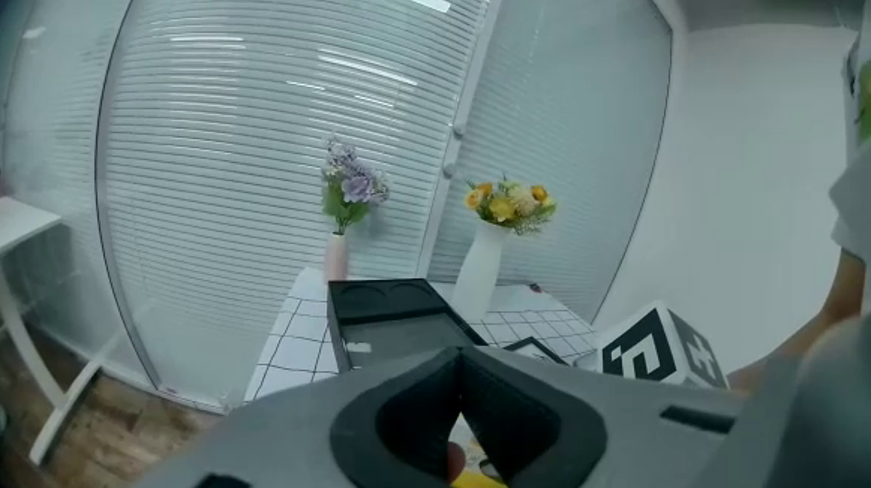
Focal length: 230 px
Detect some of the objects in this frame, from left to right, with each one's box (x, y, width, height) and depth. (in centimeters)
1. purple flower bouquet: [322, 138, 68, 97], 39.4 cm
2. pink vase: [324, 234, 24, 47], 49.0 cm
3. black plastic tray: [327, 278, 159, 95], 37.5 cm
4. white vase: [451, 220, 59, 102], 51.2 cm
5. yellow flower bouquet: [465, 177, 93, 58], 46.1 cm
6. yellow object: [489, 196, 25, 26], 45.9 cm

